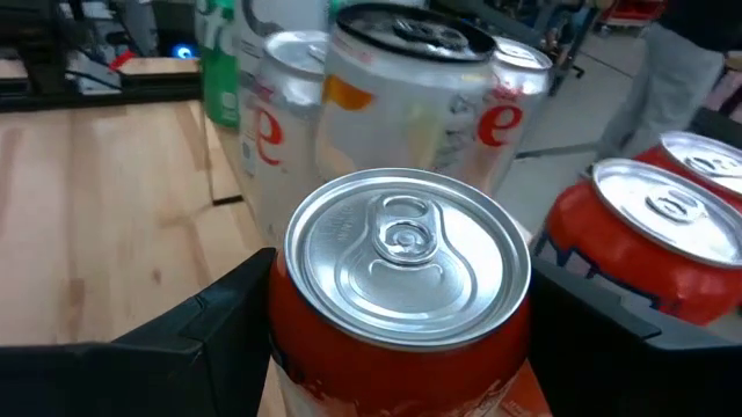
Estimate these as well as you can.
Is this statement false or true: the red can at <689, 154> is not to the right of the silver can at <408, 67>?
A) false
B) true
A) false
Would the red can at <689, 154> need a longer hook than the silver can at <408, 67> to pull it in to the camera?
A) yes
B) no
A) yes
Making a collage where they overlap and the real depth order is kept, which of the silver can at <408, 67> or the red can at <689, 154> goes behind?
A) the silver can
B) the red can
B) the red can
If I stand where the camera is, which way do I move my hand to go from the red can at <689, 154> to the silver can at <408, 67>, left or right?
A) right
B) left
B) left
